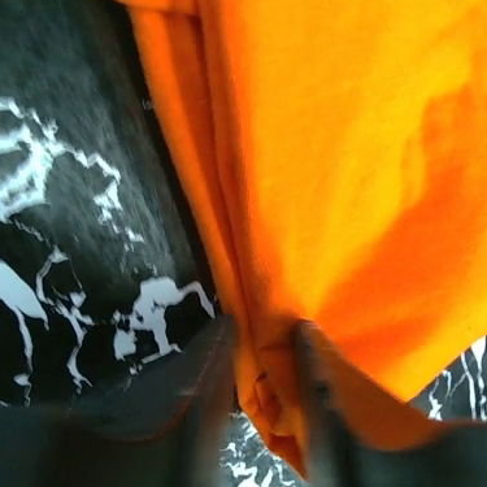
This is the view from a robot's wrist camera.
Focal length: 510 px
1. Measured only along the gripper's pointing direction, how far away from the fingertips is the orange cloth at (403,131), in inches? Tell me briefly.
Estimated 2.2 inches.
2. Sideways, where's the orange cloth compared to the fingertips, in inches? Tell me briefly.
Best guess: 1.7 inches right.
